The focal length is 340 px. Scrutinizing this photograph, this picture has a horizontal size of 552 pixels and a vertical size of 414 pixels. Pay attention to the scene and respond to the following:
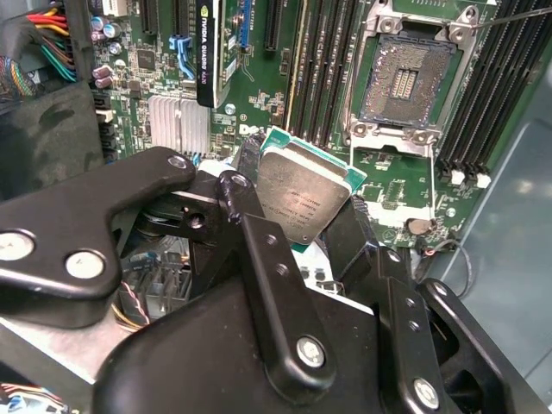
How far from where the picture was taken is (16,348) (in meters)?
0.06

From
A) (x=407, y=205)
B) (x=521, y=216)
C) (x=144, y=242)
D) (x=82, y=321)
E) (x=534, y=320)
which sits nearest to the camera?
(x=82, y=321)

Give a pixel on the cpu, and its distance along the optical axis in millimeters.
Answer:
(304,197), 145 millimeters

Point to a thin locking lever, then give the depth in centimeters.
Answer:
[511,18], 21.2 centimeters

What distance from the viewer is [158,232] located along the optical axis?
0.346 ft

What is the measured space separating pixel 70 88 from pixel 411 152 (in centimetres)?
23.4

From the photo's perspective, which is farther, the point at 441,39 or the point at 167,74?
the point at 167,74

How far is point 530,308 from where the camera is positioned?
21.8cm

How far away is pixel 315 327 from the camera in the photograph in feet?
0.23

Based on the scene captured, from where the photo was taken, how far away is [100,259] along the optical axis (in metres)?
0.07

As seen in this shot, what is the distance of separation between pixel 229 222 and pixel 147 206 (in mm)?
27

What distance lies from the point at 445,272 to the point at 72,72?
13.66 inches

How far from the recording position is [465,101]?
0.24 meters

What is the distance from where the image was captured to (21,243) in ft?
0.20

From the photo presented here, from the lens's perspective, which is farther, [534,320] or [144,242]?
[534,320]

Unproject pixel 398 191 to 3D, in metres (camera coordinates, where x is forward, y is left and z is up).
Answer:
(0.286, -0.104, 0.011)

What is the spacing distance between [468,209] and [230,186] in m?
0.26

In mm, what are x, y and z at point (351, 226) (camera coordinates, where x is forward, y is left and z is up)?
(136, -31, -8)

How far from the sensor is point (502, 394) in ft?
0.28
